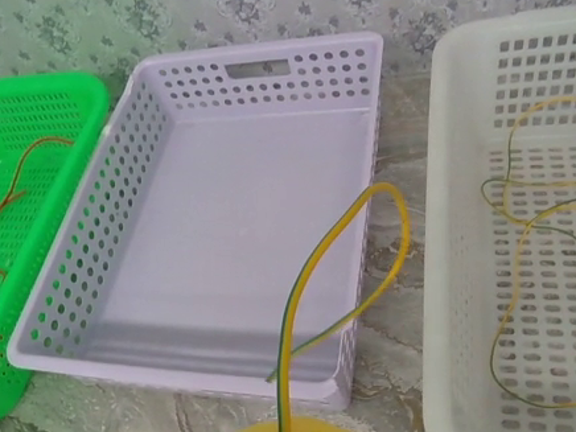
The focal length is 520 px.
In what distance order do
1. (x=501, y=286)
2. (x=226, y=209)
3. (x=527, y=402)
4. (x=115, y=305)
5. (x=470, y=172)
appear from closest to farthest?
(x=527, y=402) → (x=501, y=286) → (x=470, y=172) → (x=115, y=305) → (x=226, y=209)

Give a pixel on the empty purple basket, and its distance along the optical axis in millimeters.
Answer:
(73, 242), 442 millimeters

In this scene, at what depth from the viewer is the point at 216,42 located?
583mm

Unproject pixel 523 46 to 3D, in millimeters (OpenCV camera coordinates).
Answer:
(186, -133, 416)

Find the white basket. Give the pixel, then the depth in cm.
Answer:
(444, 264), 30.1 cm

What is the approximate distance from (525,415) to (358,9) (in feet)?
1.314

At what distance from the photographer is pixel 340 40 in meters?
0.488

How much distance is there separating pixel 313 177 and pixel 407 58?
0.594 ft

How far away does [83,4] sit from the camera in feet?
1.844

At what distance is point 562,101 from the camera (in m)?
0.438

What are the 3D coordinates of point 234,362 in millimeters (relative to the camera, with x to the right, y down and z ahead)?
(-43, 118, 409)

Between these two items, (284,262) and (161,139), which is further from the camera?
(161,139)

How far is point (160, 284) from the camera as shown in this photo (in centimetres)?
47.1

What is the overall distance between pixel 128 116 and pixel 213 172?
0.330ft

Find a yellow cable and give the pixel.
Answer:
(317, 256)

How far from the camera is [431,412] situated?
10.04 inches

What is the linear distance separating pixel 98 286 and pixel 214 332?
0.121 metres

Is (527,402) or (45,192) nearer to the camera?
(527,402)

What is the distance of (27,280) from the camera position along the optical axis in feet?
1.308

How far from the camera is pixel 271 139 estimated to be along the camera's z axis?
54.7cm
